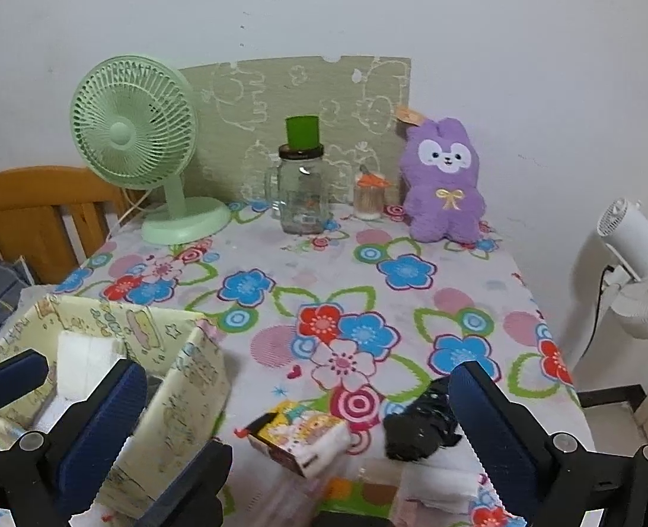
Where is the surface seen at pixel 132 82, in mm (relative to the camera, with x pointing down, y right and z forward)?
(-248, -257, 404)

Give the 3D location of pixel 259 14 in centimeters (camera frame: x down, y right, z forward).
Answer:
(-44.2, -10.6, 53.3)

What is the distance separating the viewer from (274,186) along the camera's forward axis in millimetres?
711

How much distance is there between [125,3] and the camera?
0.514m

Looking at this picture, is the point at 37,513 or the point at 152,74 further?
the point at 152,74

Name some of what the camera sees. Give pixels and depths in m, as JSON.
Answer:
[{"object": "purple plush rabbit", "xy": [446, 191], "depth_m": 0.543}, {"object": "cartoon carton", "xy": [300, 435], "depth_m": 0.243}]

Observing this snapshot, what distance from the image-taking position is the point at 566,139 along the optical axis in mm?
583

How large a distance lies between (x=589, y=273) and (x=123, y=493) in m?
0.964

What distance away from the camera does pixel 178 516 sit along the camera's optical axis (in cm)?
7.3

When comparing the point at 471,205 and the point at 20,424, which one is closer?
the point at 20,424

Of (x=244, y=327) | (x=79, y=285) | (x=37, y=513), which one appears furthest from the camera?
(x=79, y=285)

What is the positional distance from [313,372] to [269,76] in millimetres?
517

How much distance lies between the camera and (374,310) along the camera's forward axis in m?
0.430

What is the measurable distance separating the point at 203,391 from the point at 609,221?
0.722 metres

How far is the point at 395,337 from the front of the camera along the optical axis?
38.9 centimetres

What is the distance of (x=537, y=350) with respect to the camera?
1.172ft

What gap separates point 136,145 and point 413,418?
48.0cm

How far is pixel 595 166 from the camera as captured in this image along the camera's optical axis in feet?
1.959
